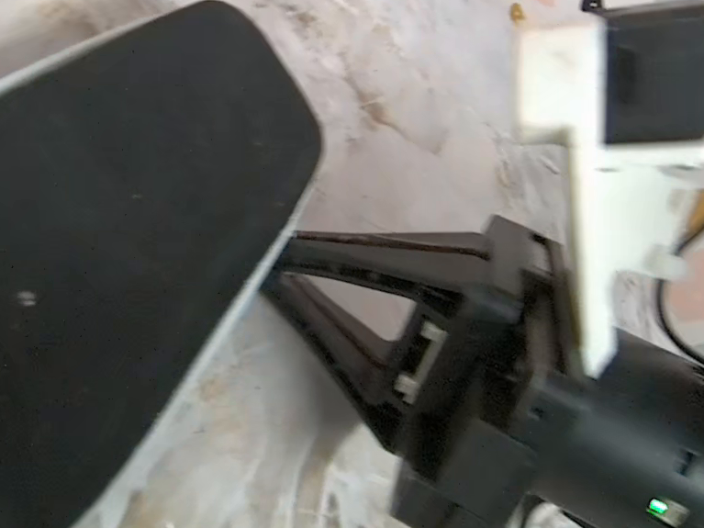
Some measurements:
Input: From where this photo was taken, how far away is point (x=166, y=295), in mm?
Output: Approx. 154 millimetres
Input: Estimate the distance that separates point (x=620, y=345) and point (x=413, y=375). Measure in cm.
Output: Approx. 6.1 centimetres
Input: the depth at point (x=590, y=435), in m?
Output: Approx. 0.191 metres
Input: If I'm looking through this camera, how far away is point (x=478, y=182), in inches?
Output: Approx. 15.7 inches
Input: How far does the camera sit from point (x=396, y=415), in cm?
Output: Approx. 21.4 centimetres
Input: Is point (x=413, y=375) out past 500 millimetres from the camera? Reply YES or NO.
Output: NO
